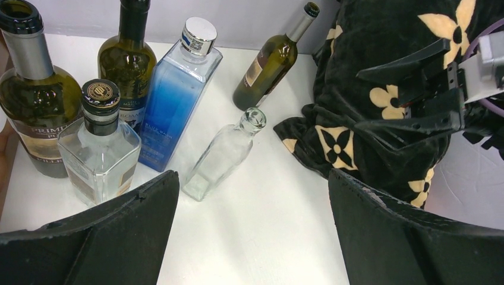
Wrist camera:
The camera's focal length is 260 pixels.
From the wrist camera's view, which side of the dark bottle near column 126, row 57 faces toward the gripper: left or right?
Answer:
Right.
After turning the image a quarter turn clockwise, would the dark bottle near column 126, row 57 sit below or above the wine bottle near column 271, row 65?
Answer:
Above.
